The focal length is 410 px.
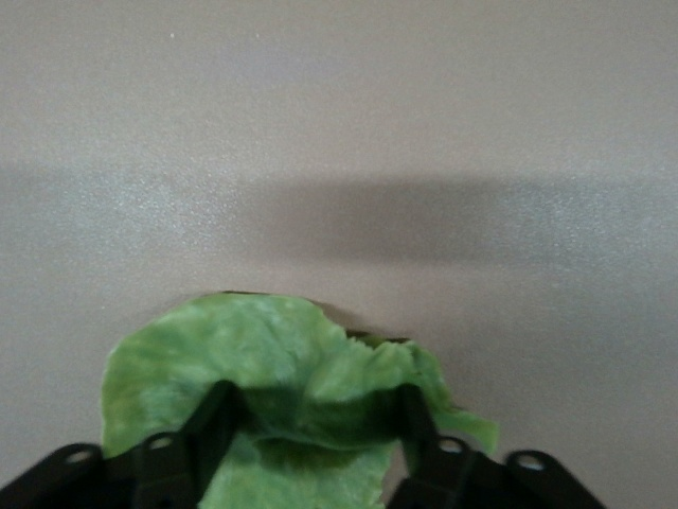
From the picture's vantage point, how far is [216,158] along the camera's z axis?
141 millimetres

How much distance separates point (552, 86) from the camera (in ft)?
0.46

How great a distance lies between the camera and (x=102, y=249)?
14.4cm

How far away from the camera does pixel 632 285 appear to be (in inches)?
5.89

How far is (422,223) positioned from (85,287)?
0.400 feet

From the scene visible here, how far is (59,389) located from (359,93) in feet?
0.50

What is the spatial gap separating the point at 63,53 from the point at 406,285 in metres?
0.14

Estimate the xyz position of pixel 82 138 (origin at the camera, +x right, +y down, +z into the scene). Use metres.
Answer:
(-0.089, -0.041, 0.139)

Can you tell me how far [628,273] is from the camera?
14.9 centimetres

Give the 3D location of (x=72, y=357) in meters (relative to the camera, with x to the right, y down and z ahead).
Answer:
(-0.098, 0.036, 0.148)

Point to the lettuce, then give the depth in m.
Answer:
(254, 356), 0.138 m

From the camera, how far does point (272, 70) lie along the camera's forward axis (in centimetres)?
13.8

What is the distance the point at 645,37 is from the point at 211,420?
194mm

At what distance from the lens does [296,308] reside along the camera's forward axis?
137 millimetres

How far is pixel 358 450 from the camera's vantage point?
0.14 metres
